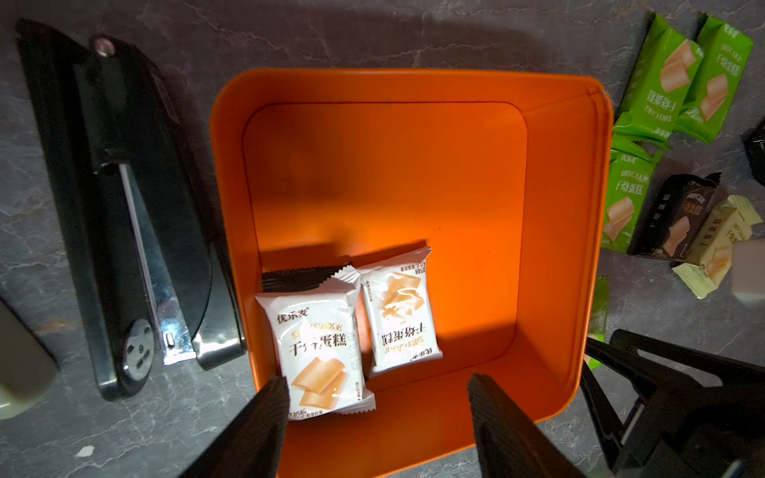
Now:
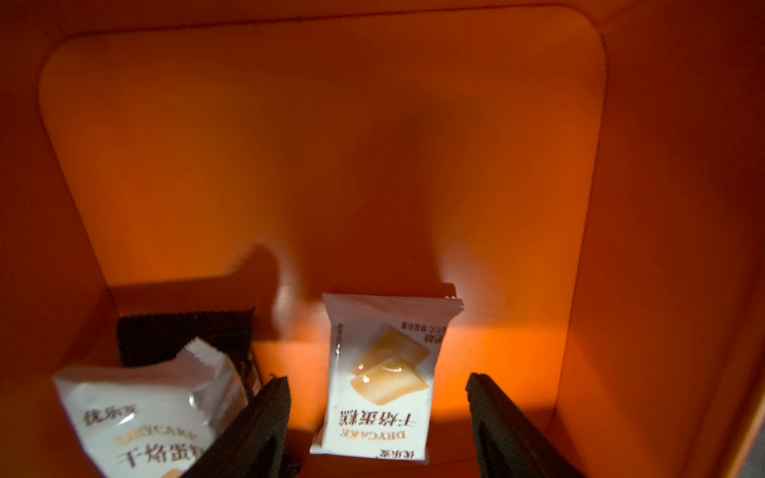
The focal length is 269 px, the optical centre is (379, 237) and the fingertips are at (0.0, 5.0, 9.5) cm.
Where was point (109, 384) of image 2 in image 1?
[293, 296]
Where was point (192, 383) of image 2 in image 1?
[345, 290]
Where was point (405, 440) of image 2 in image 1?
[423, 342]
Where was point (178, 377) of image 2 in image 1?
[335, 288]
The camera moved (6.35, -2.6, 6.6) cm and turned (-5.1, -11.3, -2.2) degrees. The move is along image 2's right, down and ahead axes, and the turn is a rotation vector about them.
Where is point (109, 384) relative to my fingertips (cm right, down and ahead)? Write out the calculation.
Match in image 1: (293, 296)
Lens distortion: small
With the camera's turn undone = (293, 296) rotated by (5.1, 11.3, 2.2) degrees = (348, 267)
Parallax in x = 348 - 109 = 239 px
Pixels from centre = 348 - 379 = -31 px
Depth = (focal length * move right - pixels from centre * move ahead) / parallax = (269 * 6.35 - (-31) * 6.6) / 239 = (1708.15 - (-204.6)) / 239 = 1912.75 / 239 = 8.0 cm
Right of the camera ≈ -8.1 cm
Down from the camera ≈ 4.1 cm
From the fingertips = (right, down, depth) - fingertips = (-8.1, 4.1, 8.0) - (0.0, 5.0, 9.5) = (-8.1, -0.9, -1.5) cm
Between the fingers? no
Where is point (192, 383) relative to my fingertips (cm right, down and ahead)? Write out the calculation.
Match in image 1: (345, 290)
Lens distortion: small
With the camera's turn undone = (345, 290) rotated by (5.1, 11.3, 2.2) degrees = (397, 265)
Parallax in x = 397 - 192 = 205 px
Pixels from centre = 397 - 379 = 18 px
Depth = (focal length * move right - pixels from centre * move ahead) / parallax = (269 * 6.35 - 18 * 6.6) / 205 = (1708.15 - 118.8) / 205 = 1589.35 / 205 = 7.8 cm
Right of the camera ≈ -5.4 cm
Down from the camera ≈ 4.0 cm
From the fingertips = (right, down, depth) - fingertips = (-5.4, 4.0, 7.8) - (0.0, 5.0, 9.5) = (-5.4, -1.0, -1.7) cm
Between the fingers? no
